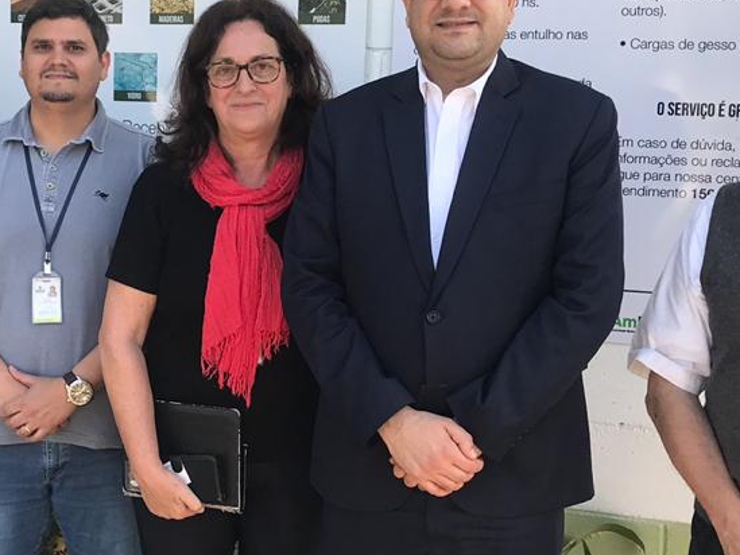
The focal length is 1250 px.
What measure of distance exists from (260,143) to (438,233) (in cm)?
40

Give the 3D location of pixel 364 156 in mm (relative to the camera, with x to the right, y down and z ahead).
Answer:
(-12, -216, 2258)

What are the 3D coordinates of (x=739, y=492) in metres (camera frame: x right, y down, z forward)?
(0.60, 0.36, 2.19)

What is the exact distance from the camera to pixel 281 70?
2.35m

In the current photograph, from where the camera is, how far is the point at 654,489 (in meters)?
3.20

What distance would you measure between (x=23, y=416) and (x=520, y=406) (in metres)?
1.02

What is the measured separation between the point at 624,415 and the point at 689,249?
3.37ft

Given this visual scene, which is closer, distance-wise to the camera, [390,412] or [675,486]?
[390,412]

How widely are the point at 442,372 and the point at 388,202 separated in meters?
0.31

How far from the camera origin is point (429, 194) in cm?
225

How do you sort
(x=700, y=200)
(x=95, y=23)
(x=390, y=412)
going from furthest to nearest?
(x=700, y=200) → (x=95, y=23) → (x=390, y=412)

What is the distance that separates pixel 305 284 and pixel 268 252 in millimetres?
169

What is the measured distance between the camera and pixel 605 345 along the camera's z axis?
3184mm

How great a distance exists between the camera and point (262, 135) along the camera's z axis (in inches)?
93.8

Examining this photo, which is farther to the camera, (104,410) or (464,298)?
(104,410)

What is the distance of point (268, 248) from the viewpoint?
237 cm

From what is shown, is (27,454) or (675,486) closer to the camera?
(27,454)

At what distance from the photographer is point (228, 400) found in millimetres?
2380

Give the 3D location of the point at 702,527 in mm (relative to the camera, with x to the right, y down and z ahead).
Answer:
(576, 439, 2322)

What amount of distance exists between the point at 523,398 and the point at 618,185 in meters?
0.42

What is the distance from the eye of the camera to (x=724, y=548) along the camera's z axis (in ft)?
7.27

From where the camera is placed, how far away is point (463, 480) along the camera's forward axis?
2.17 m

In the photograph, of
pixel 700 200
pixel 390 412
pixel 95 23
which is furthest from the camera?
pixel 700 200
